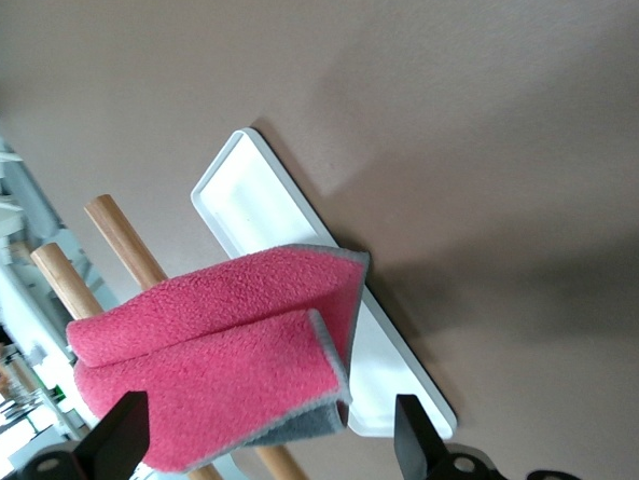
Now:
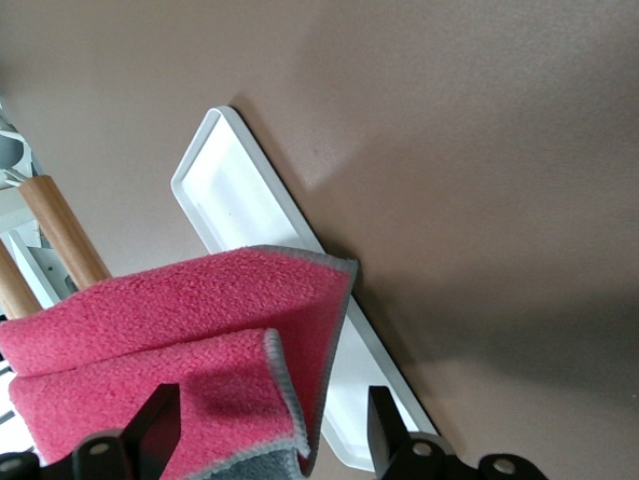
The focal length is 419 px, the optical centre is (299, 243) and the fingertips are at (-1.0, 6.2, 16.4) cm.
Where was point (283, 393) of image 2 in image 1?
[329, 357]
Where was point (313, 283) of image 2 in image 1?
[336, 272]
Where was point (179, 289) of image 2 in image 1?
[230, 283]
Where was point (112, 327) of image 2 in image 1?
[177, 317]
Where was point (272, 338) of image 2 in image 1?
[315, 315]
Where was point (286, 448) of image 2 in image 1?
[330, 402]
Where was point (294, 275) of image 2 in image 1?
[321, 267]
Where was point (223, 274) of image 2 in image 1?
[264, 269]
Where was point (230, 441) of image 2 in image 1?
[284, 401]
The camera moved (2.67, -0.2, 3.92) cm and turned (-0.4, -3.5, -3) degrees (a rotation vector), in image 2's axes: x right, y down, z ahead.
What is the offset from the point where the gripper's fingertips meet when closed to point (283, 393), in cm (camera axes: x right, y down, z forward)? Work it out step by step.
In image 1: (329, 357)
Lens distortion: small
With the camera's turn undone = (329, 357) rotated by (0.4, 3.5, 3) degrees = (349, 357)
Disparity in x = 349 - 283 = 66 px
Pixels from centre = 349 - 299 = 50 px
Depth = (focal length * move right - pixels from centre * move ahead) / disparity = (419 * 2.67 - 50 * 3.92) / 66 = (1118.73 - 196) / 66 = 922.73 / 66 = 14.0 cm
Right of the camera = (x - centre x) * depth / focal length = (283 - 299) * 14.0 / 419 = -0.5 cm
Down from the camera = (y - centre y) * depth / focal length = (393 - 243) * 14.0 / 419 = 5.0 cm
From the fingertips = (right, down, depth) - fingertips = (-0.5, 5.0, 14.0) - (-1.0, 6.2, 16.4) = (0.5, -1.2, -2.4) cm
Between the fingers? maybe
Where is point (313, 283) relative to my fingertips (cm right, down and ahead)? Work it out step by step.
In image 1: (336, 272)
Lens distortion: small
With the camera's turn undone = (336, 272) rotated by (0.4, 3.5, 3) degrees = (360, 272)
Disparity in x = 360 - 313 = 47 px
Pixels from centre = 360 - 299 = 61 px
Depth = (focal length * move right - pixels from centre * move ahead) / disparity = (419 * 2.67 - 61 * 3.92) / 47 = (1118.73 - 239.12) / 47 = 879.61 / 47 = 18.7 cm
Right of the camera = (x - centre x) * depth / focal length = (313 - 299) * 18.7 / 419 = 0.6 cm
Down from the camera = (y - centre y) * depth / focal length = (283 - 243) * 18.7 / 419 = 1.8 cm
From the fingertips = (right, down, depth) - fingertips = (0.6, 1.8, 18.7) - (-1.0, 6.2, 16.4) = (1.6, -4.4, 2.3) cm
Between the fingers? no
